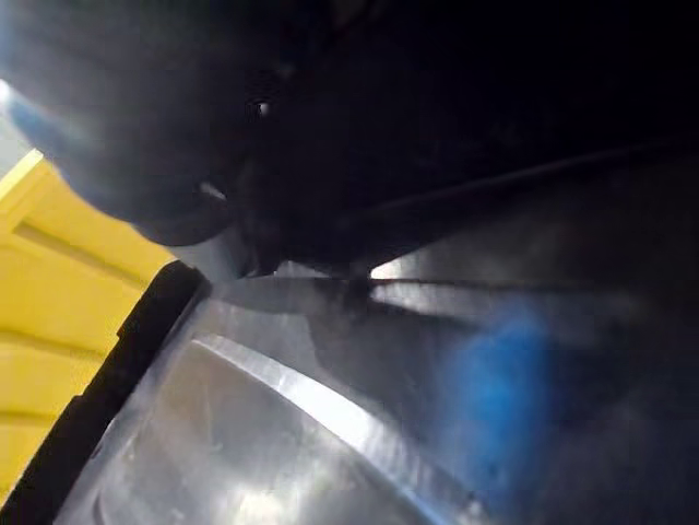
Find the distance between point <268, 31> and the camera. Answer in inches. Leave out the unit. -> 1.8
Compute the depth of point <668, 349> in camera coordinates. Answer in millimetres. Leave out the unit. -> 70
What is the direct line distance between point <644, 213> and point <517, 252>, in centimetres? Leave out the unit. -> 2.7
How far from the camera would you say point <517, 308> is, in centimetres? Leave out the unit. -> 8.2
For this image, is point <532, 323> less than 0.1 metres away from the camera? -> Yes
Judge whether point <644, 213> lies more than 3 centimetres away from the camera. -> Yes
